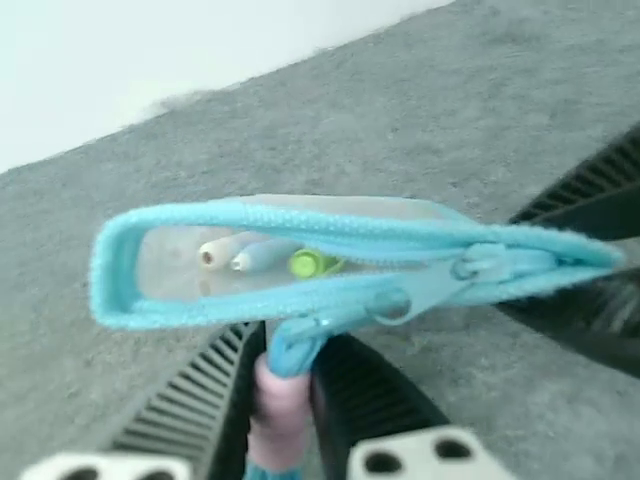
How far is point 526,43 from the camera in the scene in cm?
33.4

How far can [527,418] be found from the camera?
7.67 inches

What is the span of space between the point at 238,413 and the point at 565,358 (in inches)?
6.74

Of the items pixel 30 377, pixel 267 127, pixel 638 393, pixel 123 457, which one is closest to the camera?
pixel 123 457

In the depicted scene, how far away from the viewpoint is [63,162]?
371mm

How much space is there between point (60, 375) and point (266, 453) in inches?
7.45

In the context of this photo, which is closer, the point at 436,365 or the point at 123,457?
the point at 123,457

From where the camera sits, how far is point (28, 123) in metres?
0.354

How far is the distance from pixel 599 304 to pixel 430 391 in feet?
0.381

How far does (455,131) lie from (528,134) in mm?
44

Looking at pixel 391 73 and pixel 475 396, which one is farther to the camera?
pixel 391 73

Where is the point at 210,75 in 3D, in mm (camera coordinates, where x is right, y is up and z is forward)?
(-94, 143, 385)

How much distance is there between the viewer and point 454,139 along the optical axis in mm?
295

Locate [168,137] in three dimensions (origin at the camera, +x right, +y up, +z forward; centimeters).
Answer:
(-12.2, 8.6, 36.3)

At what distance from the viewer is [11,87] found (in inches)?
13.11

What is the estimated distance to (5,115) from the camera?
13.51 inches

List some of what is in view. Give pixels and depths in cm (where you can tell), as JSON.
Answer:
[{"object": "slider", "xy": [479, 263], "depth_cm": 10.3}, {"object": "stationery", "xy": [263, 254]}]

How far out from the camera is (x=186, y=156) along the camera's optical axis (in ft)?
1.131
